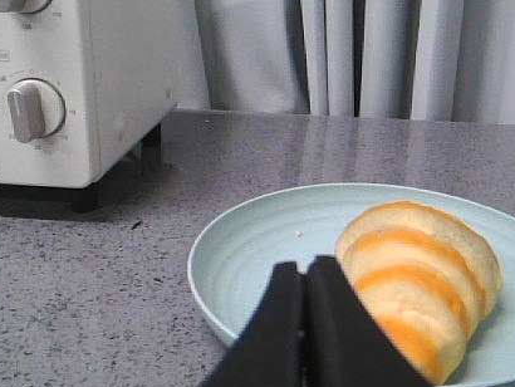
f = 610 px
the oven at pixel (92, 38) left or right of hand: Left
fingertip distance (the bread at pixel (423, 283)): 164 mm
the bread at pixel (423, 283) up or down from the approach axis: Down
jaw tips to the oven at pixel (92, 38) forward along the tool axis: 275 mm
